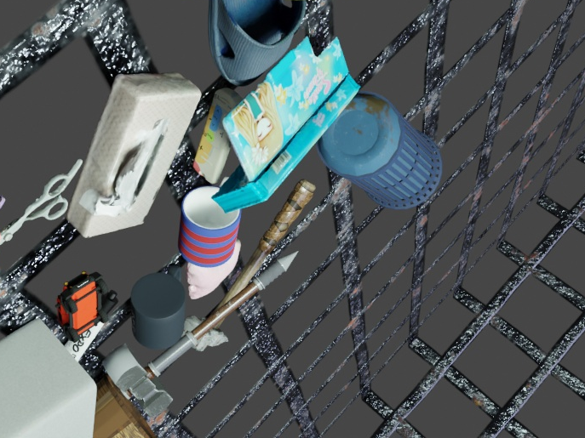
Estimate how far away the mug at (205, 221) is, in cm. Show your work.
Edges: (209, 185), (209, 267)
Actual span parallel to the image plane ≈ 10.6 cm
Span in the image = 267 - 185 = 82 px
Focal length ≈ 780 px
Depth = focal length * actual span / span in the image = 780 * 10.6 / 82 = 100.8 cm
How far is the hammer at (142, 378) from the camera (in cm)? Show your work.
Edges: (296, 251), (153, 419)
Actual span parallel to the image plane ≈ 32.2 cm
Span in the image = sqrt((296 - 153)^2 + (419 - 251)^2) = 221 px
Depth = focal length * actual span / span in the image = 780 * 32.2 / 221 = 113.6 cm
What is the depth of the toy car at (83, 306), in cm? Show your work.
Edges: (62, 327), (113, 291)
Actual span parallel to the image plane ≈ 7.3 cm
Span in the image = sqrt((113 - 62)^2 + (327 - 291)^2) = 62 px
Depth = focal length * actual span / span in the image = 780 * 7.3 / 62 = 91.8 cm
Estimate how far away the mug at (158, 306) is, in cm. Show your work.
Edges: (158, 272), (158, 349)
Actual span parallel to the image plane ≈ 10.4 cm
Span in the image = 349 - 272 = 77 px
Depth = focal length * actual span / span in the image = 780 * 10.4 / 77 = 105.4 cm
